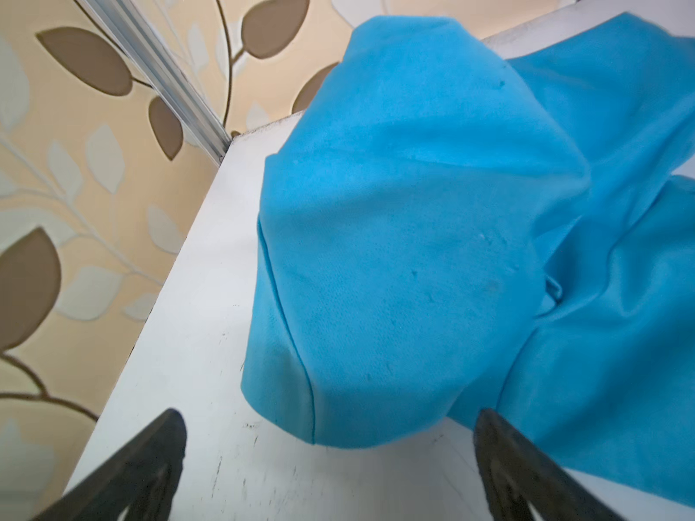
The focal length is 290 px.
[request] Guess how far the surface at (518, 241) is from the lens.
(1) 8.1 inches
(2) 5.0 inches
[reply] (2)
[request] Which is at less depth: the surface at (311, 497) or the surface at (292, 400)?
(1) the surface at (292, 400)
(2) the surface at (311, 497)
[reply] (1)
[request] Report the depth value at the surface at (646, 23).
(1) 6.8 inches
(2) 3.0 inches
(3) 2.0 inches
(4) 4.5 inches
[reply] (1)
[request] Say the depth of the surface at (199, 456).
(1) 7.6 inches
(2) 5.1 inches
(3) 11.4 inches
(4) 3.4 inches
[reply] (1)
